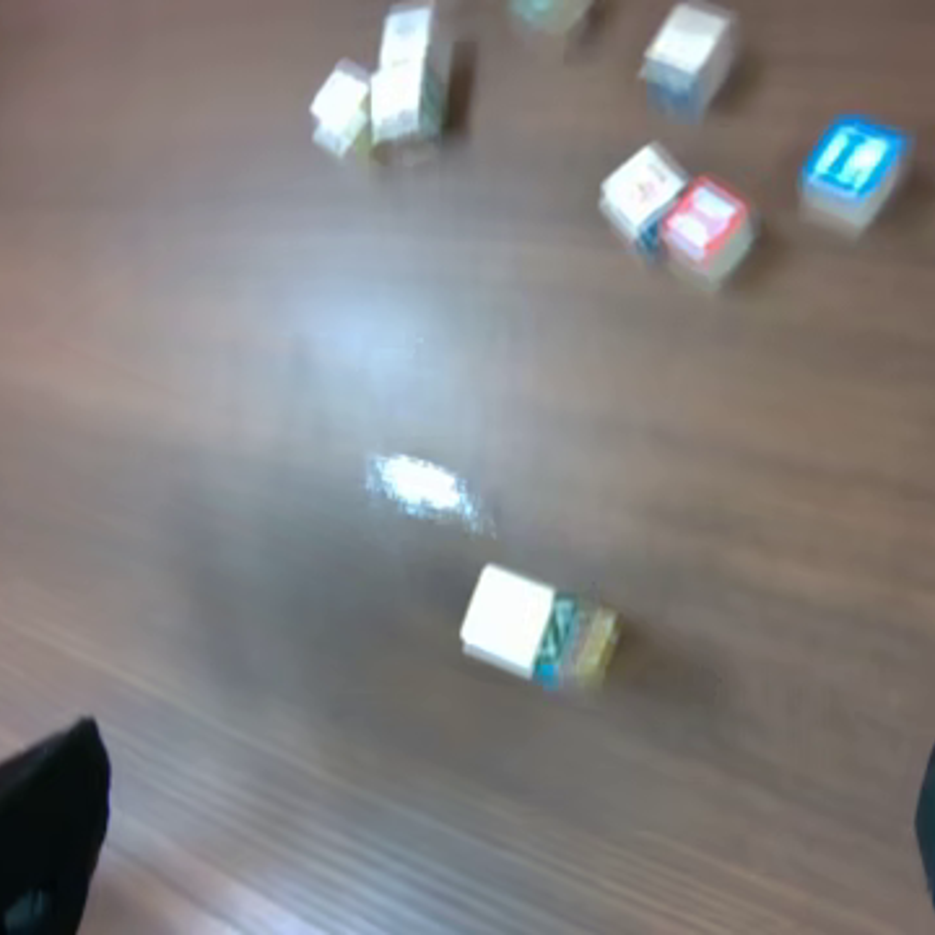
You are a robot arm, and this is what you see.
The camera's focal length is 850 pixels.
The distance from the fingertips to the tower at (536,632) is 21.1 cm.
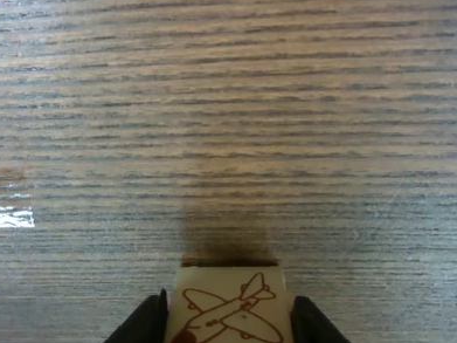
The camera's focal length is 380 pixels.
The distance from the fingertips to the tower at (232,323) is 0.9 cm.
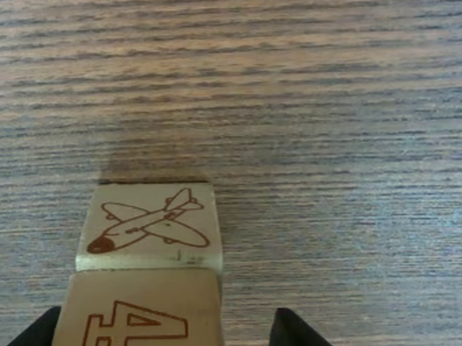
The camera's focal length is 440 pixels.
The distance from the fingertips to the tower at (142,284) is 1.7 cm.
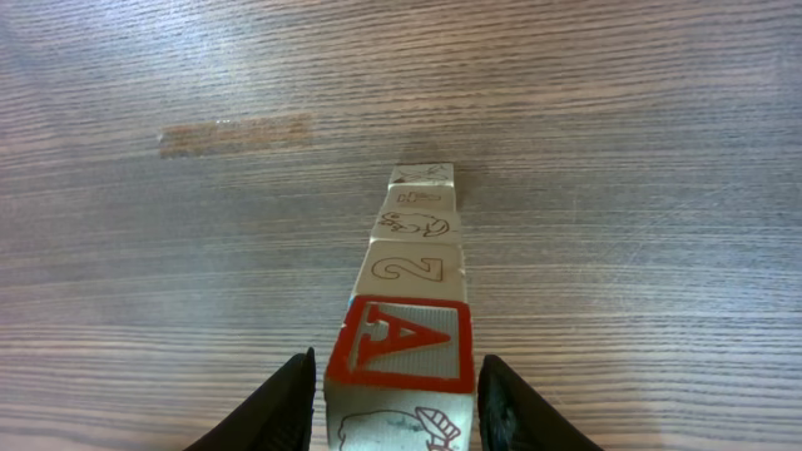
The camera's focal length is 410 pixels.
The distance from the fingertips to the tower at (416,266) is 3.2 cm.
